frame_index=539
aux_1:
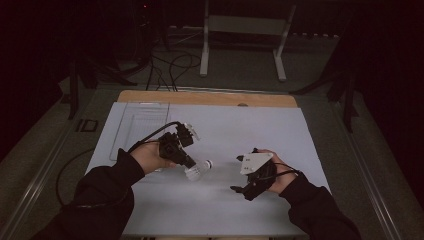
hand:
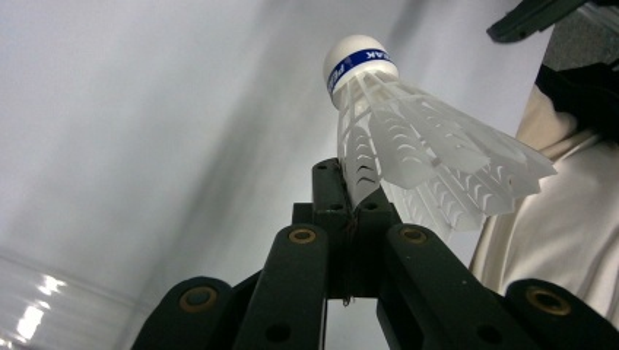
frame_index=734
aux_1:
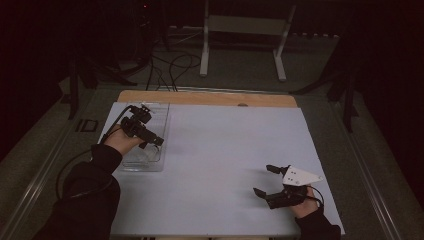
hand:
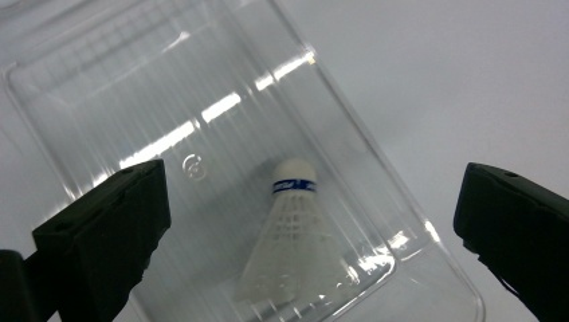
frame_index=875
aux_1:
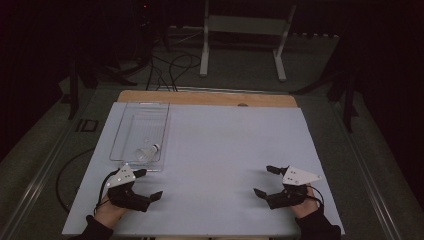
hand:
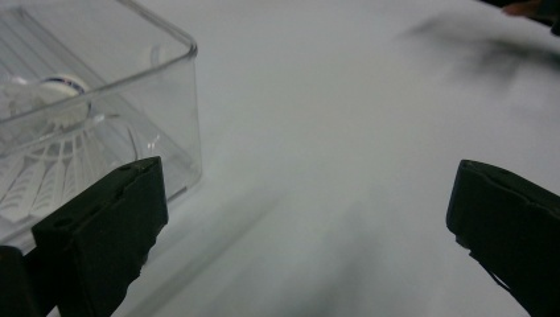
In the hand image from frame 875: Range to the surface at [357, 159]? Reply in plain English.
Its depth is about 19.2 cm.
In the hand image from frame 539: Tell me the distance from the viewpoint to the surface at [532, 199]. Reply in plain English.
29.8 cm.
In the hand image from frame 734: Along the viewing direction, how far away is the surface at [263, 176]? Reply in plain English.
Maybe 18.9 cm.
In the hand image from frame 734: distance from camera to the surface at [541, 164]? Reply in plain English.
Looks like 19.8 cm.
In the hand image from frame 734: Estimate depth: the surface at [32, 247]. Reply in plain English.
17.9 cm, roughly.
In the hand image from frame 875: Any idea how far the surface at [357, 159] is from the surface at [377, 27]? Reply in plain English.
About 22.5 cm, straight-line.
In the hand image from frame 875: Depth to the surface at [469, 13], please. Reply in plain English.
41.7 cm.
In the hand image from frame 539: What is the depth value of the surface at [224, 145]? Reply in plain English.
Close to 22.2 cm.
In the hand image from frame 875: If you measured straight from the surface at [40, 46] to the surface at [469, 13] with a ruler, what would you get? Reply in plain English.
Best guess: 51.9 cm.
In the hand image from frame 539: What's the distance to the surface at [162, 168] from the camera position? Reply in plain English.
That's 21.3 cm.
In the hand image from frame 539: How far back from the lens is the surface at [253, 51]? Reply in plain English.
Looks like 23.1 cm.
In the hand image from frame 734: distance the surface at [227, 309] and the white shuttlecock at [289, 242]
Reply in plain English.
roughly 5.6 cm
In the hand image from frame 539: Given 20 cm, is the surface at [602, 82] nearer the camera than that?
no
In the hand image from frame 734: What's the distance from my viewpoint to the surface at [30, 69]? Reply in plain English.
Looks like 19.1 cm.
